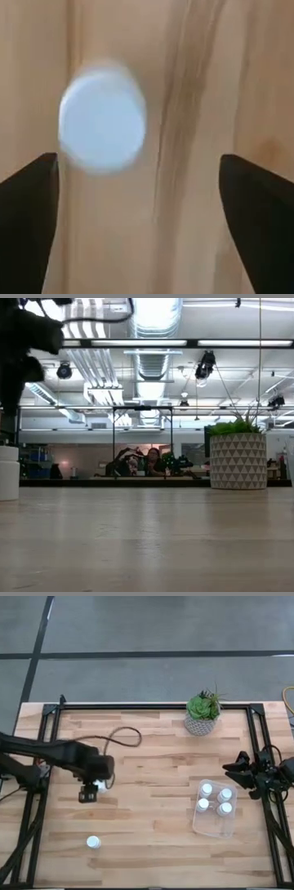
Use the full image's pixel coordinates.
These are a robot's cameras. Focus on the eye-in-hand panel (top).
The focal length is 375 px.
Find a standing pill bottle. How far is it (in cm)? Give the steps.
Position in the image: (102, 119)
Edges: (59, 117), (145, 117)
Apparent size = 145 - 59 = 86 px
True size: about 4.8 cm
Depth = focal length * true size / apparent size = 375 * 4.8 / 86 = 20.9 cm
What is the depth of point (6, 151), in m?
0.28
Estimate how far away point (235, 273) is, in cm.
30.9
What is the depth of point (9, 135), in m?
0.28
